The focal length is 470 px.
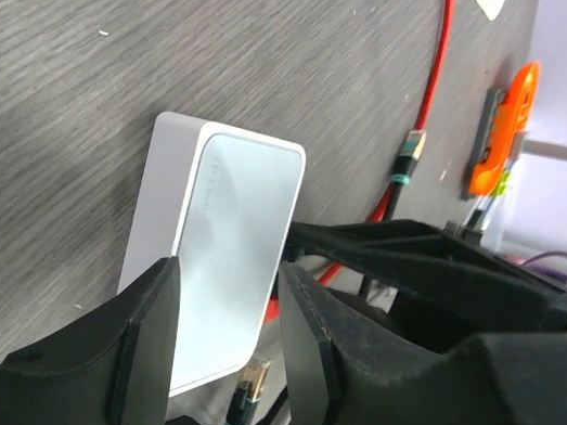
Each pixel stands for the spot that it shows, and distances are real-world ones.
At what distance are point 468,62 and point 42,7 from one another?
403mm

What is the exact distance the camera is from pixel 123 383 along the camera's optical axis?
7.1 centimetres

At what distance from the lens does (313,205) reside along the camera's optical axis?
0.273 meters

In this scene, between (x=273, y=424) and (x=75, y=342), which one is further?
(x=273, y=424)

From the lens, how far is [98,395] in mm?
59

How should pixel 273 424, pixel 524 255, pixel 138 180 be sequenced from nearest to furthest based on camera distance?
pixel 138 180 < pixel 273 424 < pixel 524 255

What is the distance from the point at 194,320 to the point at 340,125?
0.147 metres

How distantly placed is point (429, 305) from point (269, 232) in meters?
0.082

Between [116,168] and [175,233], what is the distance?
0.029 m

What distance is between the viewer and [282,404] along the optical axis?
0.266m

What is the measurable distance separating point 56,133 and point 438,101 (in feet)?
1.118

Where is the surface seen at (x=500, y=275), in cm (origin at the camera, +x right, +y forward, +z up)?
(8.6, 19.7, -2.5)

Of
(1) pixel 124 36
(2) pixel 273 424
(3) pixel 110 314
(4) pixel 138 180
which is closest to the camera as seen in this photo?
(3) pixel 110 314

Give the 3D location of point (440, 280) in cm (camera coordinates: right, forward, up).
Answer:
(6.5, 20.2, -2.8)

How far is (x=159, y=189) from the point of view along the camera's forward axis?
154mm

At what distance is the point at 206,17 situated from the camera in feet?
0.532

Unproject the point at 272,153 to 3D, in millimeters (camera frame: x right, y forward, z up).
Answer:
(-5, 183, 23)

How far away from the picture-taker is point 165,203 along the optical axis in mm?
153

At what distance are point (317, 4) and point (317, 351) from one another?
18.2 centimetres

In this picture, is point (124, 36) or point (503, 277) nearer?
point (124, 36)

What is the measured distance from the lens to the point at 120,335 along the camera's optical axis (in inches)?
3.16

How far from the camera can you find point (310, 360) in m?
0.083
